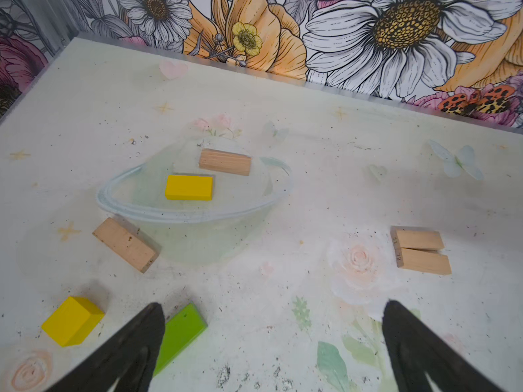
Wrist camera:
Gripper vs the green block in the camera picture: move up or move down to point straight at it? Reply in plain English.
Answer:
It has to go down to point at the green block.
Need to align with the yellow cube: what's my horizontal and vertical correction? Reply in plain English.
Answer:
Go 19.5 cm to the left and 11.8 cm down.
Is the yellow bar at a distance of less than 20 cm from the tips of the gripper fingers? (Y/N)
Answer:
N
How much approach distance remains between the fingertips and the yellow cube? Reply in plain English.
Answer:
Roughly 8.2 cm.
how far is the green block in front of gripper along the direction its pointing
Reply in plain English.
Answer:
Roughly 8.2 cm.
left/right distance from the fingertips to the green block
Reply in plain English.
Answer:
It comes to 9.3 cm to the left.
